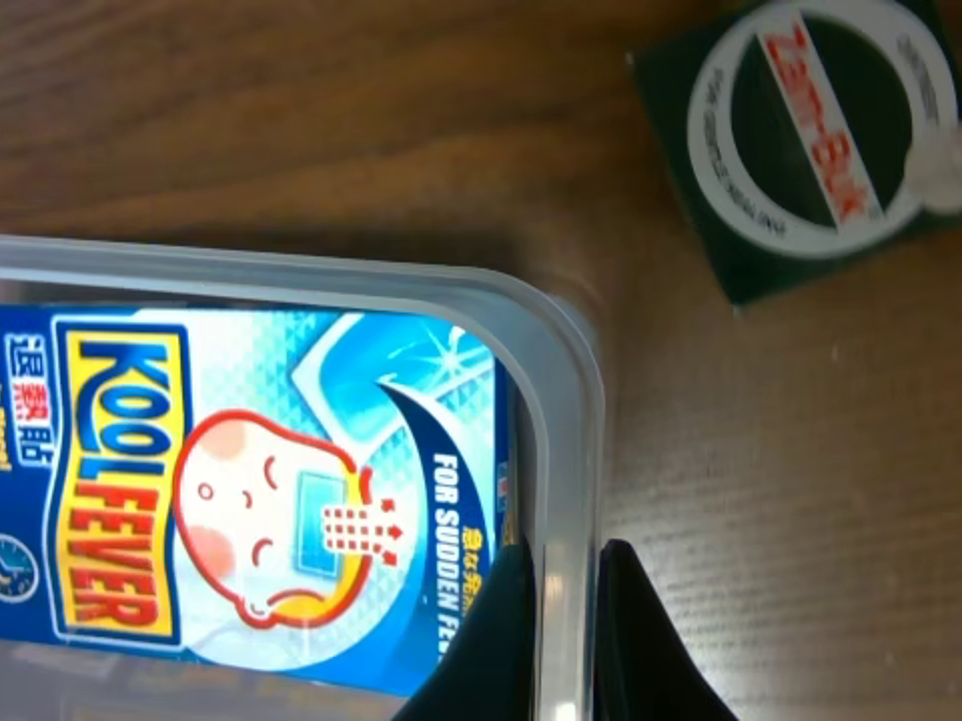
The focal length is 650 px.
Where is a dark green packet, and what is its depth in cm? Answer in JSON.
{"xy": [810, 113], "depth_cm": 14.0}
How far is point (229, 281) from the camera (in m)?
0.19
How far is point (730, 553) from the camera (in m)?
0.18
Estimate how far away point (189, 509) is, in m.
0.17
